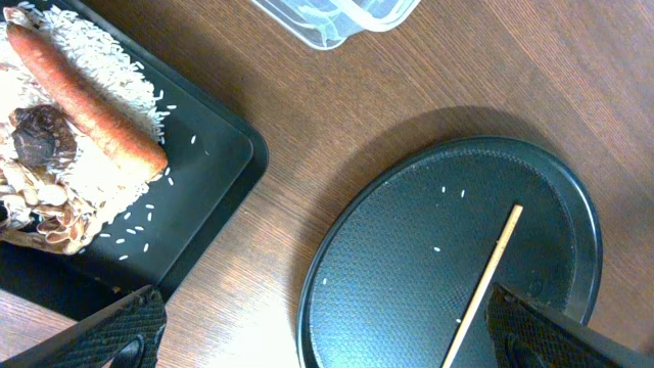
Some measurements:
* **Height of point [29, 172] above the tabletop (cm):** 2.6
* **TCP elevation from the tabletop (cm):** 20.6
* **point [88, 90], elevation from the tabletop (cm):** 2.5
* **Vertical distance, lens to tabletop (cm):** 28.9
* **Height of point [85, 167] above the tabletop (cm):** 1.8
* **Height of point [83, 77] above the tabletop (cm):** 1.9
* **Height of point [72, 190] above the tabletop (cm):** 1.7
